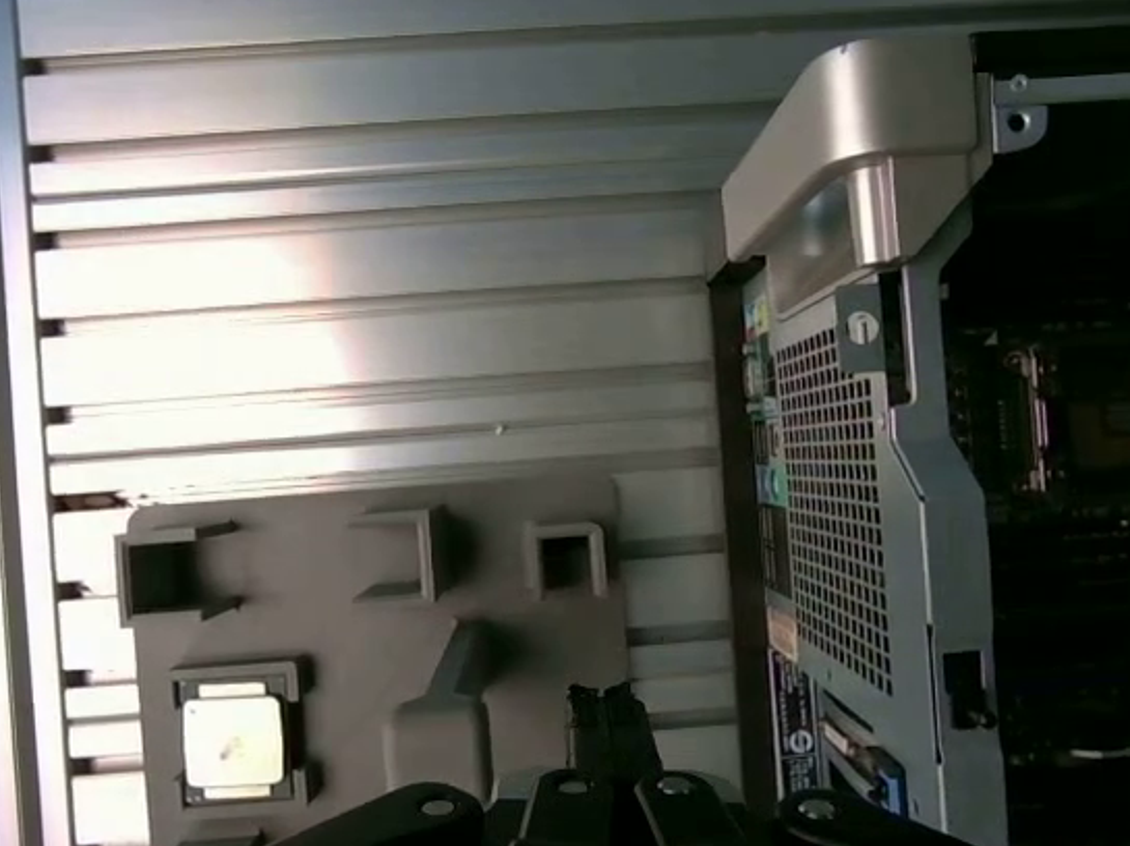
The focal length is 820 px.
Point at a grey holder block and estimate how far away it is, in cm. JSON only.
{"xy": [560, 552], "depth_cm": 35.5}
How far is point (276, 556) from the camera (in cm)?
36.6
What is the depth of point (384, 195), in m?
0.374
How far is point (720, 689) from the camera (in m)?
0.374
